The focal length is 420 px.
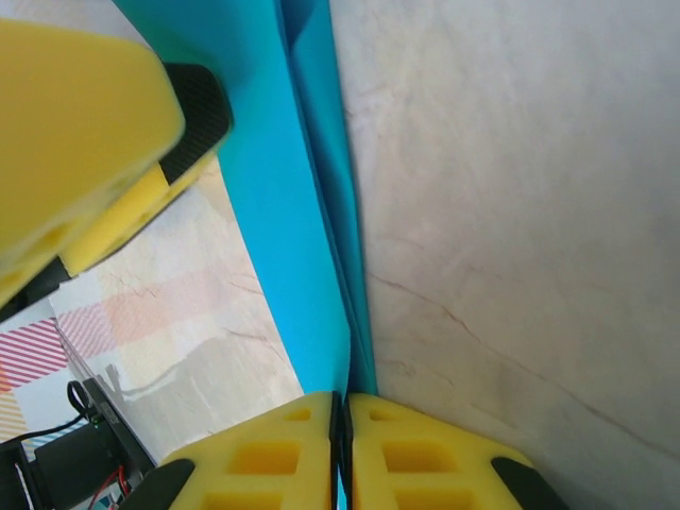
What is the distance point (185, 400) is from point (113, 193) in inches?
6.32

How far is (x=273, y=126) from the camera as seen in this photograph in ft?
0.27

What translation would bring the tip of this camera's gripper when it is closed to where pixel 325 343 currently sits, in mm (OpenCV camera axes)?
(-4, -16, 1)

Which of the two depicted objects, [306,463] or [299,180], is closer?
[306,463]

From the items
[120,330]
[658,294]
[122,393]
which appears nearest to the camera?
[658,294]

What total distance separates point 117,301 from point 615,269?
26.4 centimetres

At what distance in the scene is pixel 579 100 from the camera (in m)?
0.05

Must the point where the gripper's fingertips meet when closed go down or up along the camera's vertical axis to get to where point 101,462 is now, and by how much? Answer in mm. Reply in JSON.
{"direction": "down", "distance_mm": 152}

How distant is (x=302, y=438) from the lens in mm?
70

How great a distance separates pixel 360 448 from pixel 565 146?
0.170 ft

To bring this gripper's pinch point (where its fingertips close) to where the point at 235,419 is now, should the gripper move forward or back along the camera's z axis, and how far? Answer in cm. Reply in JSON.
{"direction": "forward", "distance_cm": 6.5}

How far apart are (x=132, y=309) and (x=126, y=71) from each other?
0.19m

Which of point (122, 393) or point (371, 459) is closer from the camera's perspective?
point (371, 459)

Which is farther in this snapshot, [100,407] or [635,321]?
[100,407]

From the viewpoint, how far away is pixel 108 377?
14.67 inches

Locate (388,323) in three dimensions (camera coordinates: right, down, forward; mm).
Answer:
(10, 13, 80)

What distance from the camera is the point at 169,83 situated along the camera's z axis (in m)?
0.07

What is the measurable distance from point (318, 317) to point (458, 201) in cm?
4.4

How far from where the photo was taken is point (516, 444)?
6.6cm

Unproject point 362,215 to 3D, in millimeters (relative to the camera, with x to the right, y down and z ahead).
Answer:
(5, -8, 76)

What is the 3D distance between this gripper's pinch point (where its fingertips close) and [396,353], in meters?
0.02

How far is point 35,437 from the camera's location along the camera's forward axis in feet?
1.24

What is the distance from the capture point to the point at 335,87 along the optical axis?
0.07 metres

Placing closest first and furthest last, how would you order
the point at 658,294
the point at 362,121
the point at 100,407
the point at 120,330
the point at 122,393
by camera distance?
the point at 658,294, the point at 362,121, the point at 120,330, the point at 122,393, the point at 100,407

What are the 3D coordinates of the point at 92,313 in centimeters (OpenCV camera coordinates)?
(-19.5, 4.6, 33.4)

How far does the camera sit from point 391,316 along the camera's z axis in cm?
7.8
